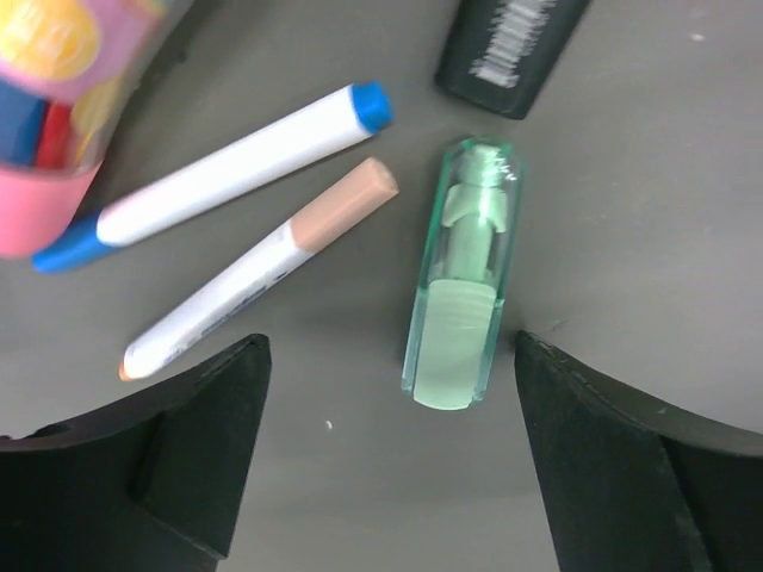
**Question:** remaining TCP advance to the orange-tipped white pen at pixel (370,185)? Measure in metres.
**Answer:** 0.017 metres

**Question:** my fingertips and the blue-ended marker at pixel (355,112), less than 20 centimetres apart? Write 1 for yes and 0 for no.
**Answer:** 1

